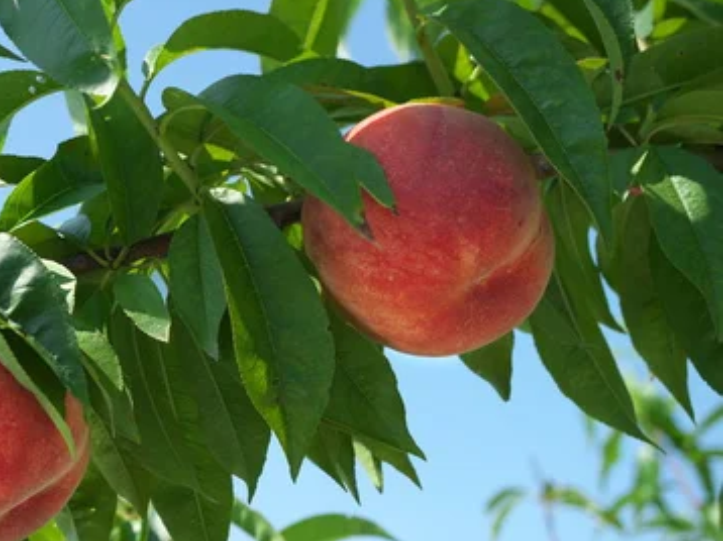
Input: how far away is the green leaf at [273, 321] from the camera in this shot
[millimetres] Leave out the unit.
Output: 584
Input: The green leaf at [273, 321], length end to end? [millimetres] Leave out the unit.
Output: 83
